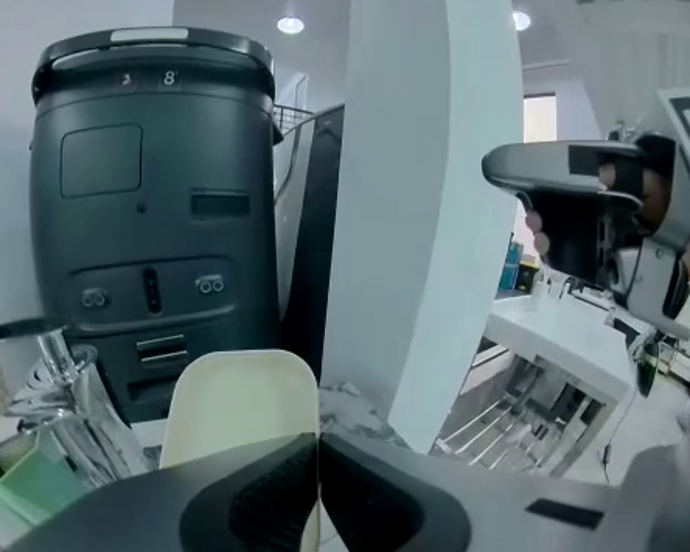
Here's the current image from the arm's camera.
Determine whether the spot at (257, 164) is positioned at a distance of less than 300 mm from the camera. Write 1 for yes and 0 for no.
0
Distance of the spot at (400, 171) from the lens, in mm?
307
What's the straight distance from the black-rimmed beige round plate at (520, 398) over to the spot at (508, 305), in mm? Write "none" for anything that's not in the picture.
none
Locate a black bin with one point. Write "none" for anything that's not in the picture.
(156, 212)
